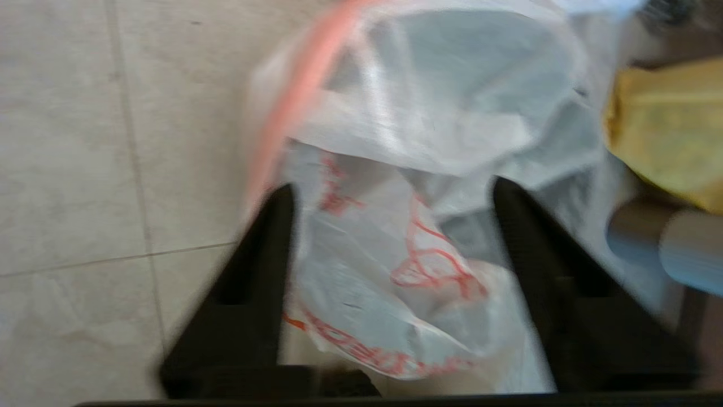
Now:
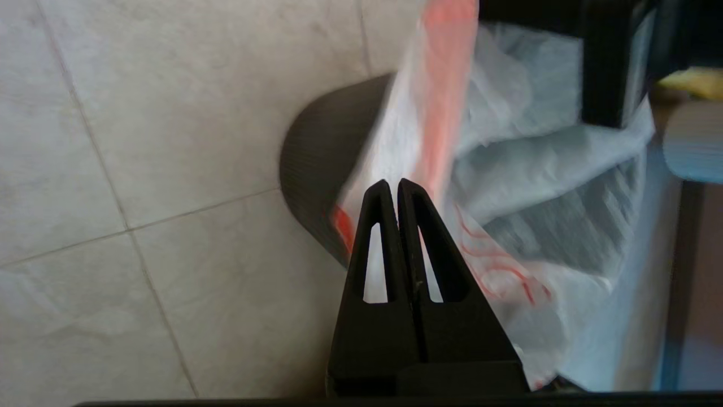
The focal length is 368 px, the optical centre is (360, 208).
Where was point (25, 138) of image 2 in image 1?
[84, 167]
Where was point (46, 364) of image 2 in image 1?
[53, 362]
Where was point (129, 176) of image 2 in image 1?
[159, 209]
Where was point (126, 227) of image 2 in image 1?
[148, 252]
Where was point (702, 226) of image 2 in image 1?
[703, 331]
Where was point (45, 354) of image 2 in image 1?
[55, 353]
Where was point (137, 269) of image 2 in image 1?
[149, 290]
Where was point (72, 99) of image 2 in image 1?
[128, 141]
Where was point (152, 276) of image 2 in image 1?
[161, 298]
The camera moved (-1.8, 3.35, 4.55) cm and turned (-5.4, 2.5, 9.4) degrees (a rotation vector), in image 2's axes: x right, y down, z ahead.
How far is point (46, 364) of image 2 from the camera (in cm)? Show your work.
Same point in image 1: (53, 362)
Lens distortion: small
Corrected for the turn = (53, 362) rotated by (5.4, -2.5, -9.4) degrees = (65, 376)
Parallax in x = 65 - 46 = 19 px
Pixels from centre = 65 - 360 = -295 px
Depth = (focal length · move right - pixels from centre · move ahead) / parallax = (368 · (-1.8) - (-295) · 4.55) / 19 = (-662.4 - (-1342.25)) / 19 = 679.85 / 19 = 35.8 cm
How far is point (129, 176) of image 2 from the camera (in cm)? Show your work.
Same point in image 1: (159, 209)
Lens distortion: small
Corrected for the turn = (159, 209) rotated by (5.4, -2.5, -9.4) degrees = (138, 209)
Parallax in y = 209 - 176 = 33 px
Pixels from centre = 209 - 208 = 1 px
Depth = (focal length · move down - pixels from centre · move ahead) / parallax = (368 · 3.35 - 1 · 4.55) / 33 = (1232.8 - 4.55) / 33 = 1228.25 / 33 = 37.2 cm
